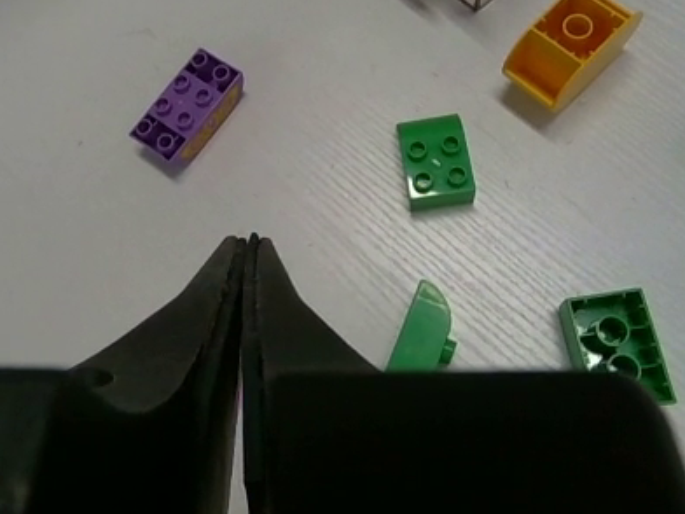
From the gripper's fingertips, which is farther away: the green brick seen at [434, 142] or the orange lego seen at [584, 28]? Answer: the orange lego
Judging by the picture, is the gripper right of the purple lego seen at [200, 98] or left of it? Answer: right
